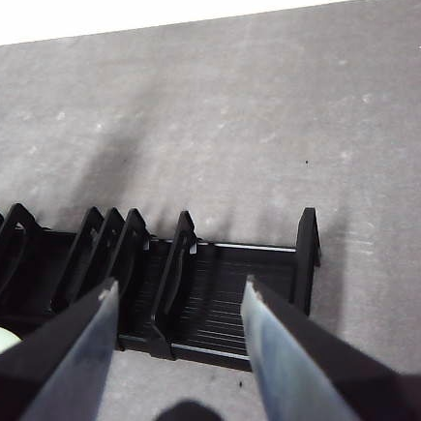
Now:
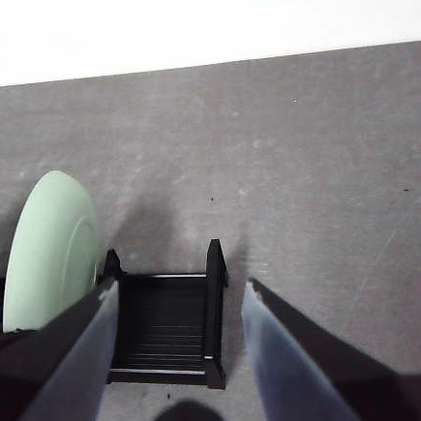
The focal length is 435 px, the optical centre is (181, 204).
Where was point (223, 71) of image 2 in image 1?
[329, 12]
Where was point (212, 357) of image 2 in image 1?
hidden
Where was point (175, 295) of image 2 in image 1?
[255, 270]
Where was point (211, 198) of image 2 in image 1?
[305, 161]
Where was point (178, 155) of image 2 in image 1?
[269, 110]
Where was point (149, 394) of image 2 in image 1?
[218, 378]
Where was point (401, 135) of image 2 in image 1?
out of view
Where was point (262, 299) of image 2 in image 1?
on the gripper
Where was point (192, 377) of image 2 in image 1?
hidden
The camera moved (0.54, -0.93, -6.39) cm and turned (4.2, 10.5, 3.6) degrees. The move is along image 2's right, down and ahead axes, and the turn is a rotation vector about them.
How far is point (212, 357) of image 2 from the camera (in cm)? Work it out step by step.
In image 1: hidden, so can't triangulate
Estimated depth: about 35.6 cm
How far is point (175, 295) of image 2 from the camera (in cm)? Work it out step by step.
In image 1: (255, 270)
Lens distortion: small
Corrected for the turn = (255, 270) rotated by (-4.2, -10.5, -3.6) degrees = (180, 300)
Parallax in x = 180 - 175 = 5 px, too small to triangulate
Estimated depth: about 47.8 cm
